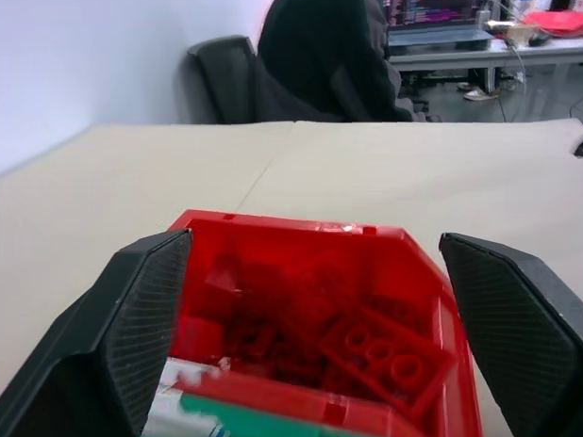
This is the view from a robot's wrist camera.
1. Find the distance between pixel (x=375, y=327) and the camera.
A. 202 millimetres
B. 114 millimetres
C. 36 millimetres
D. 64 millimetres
A
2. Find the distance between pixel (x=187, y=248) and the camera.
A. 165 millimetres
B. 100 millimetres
B
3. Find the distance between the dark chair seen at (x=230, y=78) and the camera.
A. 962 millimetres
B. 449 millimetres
A
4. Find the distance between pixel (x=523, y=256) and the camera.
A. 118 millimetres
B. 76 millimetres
B
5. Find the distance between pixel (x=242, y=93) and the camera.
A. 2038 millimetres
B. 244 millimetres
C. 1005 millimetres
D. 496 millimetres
C
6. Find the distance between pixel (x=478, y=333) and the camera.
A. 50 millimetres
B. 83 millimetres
B
